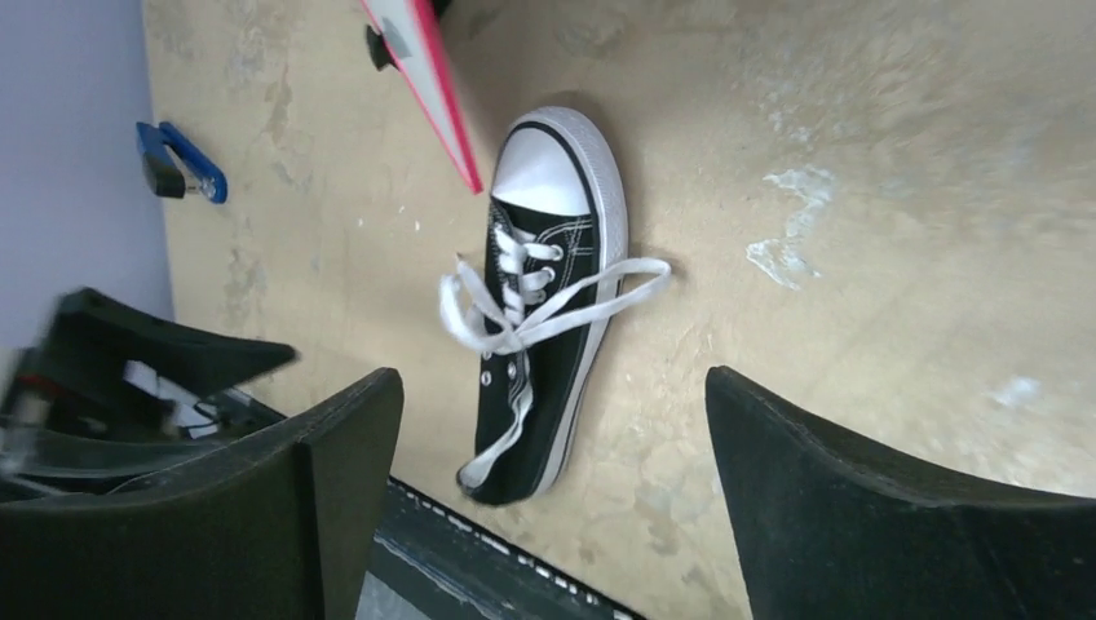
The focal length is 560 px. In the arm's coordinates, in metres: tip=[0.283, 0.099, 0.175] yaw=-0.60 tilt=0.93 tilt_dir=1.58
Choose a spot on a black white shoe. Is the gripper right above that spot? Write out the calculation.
Black white shoe: pixel (546, 291)
Where the gripper would land: (762, 298)
Offset right in the image: about -0.111 m
Offset up in the image: about -0.001 m
Image right, in the arm's axes = (cos(yaw), sin(yaw)) = (cos(-0.60), sin(-0.60)) = (0.825, -0.565)
Image up, in the arm's axes = (-sin(yaw), cos(yaw)) = (0.565, 0.825)
Move = offset right * image right + offset up * image up = -0.111 * (0.825, -0.565) + (-0.001) * (0.565, 0.825) = (-0.092, 0.062) m
New position = tip + move = (0.283, 0.099) + (-0.092, 0.062) = (0.191, 0.161) m
Length of the move = sqrt((-0.092)^2 + 0.062^2) = 0.111 m
Lined up (within 0.02 m)? 0.111 >= 0.02, so no
